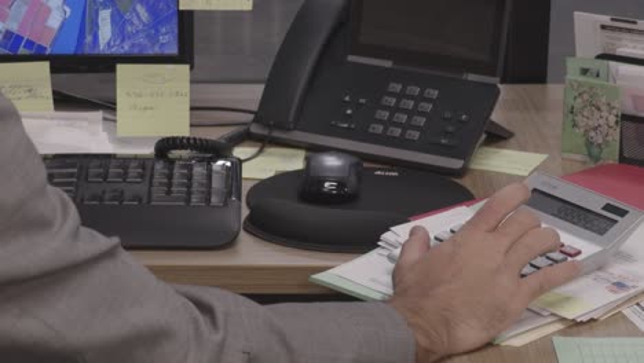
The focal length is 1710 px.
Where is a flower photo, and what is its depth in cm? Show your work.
Position in the image: (591, 121)
Opposite edges: (589, 80), (593, 162)
Apparent size = sqrt((593 - 589)^2 + (162 - 80)^2) = 82 px
Physical size ≈ 9.1 cm
Depth = focal length * physical size / apparent size = 1710 * 9.1 / 82 = 189.8 cm
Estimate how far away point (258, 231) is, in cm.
172.1
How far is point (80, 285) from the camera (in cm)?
136.9
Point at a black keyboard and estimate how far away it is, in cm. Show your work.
Position in the image: (153, 198)
Opposite edges: (48, 179), (240, 212)
Apparent size = sqrt((240 - 48)^2 + (212 - 179)^2) = 195 px
Physical size ≈ 19.7 cm
Depth = focal length * physical size / apparent size = 1710 * 19.7 / 195 = 172.8 cm
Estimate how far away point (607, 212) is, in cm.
165.8
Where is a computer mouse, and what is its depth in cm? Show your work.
Position in the image: (330, 178)
Opposite edges: (300, 184), (361, 171)
Apparent size = sqrt((361 - 300)^2 + (184 - 171)^2) = 62 px
Physical size ≈ 6.4 cm
Depth = focal length * physical size / apparent size = 1710 * 6.4 / 62 = 176.5 cm
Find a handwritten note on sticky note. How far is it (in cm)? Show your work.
Position in the image: (505, 161)
Opposite edges: (472, 160), (542, 161)
Apparent size = sqrt((542 - 472)^2 + (161 - 160)^2) = 70 px
Physical size ≈ 7.9 cm
Depth = focal length * physical size / apparent size = 1710 * 7.9 / 70 = 193.0 cm
